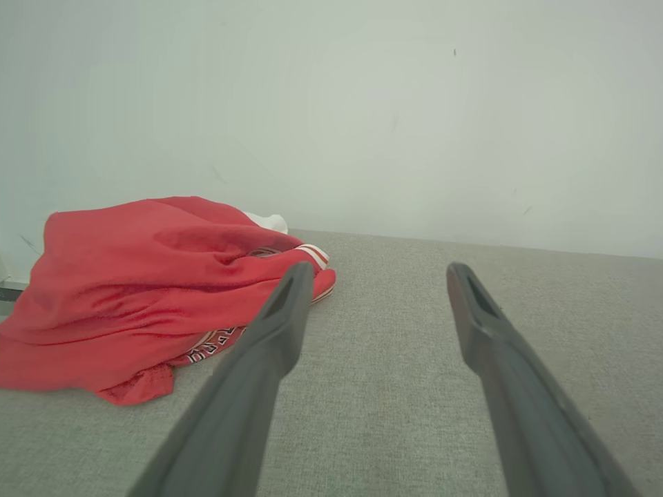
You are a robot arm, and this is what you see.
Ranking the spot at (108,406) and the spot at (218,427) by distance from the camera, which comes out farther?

spot at (108,406)

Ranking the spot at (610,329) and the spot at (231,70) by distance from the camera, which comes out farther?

spot at (231,70)

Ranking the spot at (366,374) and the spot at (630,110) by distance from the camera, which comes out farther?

spot at (630,110)

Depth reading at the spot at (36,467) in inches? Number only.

8.1

